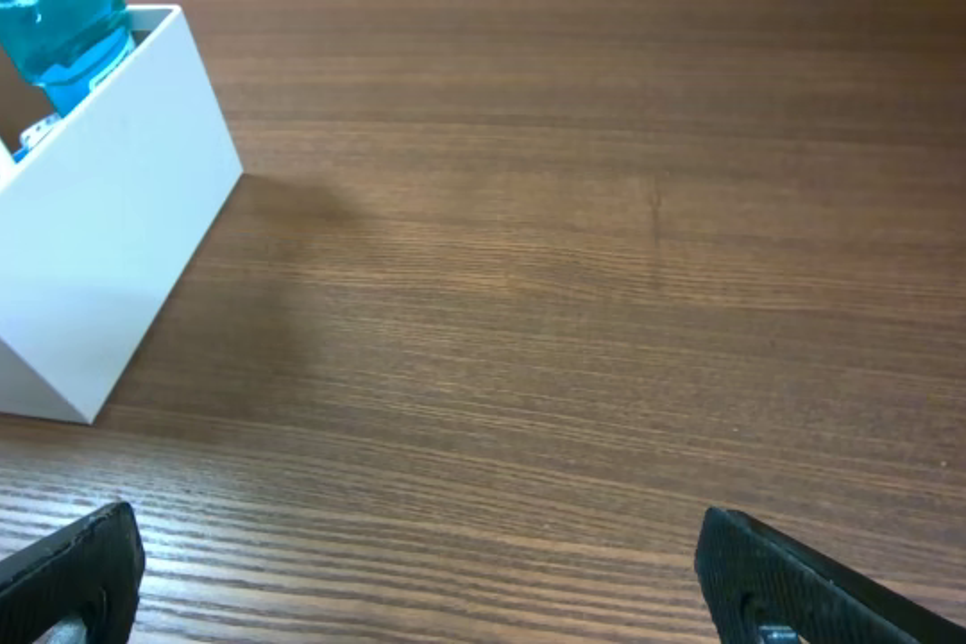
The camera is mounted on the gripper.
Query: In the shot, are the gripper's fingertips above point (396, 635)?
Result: yes
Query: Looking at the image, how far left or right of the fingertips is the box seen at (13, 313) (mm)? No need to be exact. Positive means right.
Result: -156
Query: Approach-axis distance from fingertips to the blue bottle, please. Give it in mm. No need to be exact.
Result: 198
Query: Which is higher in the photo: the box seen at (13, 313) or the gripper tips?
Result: the box seen at (13, 313)
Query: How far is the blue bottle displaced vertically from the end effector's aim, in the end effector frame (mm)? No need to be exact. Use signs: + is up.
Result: +79
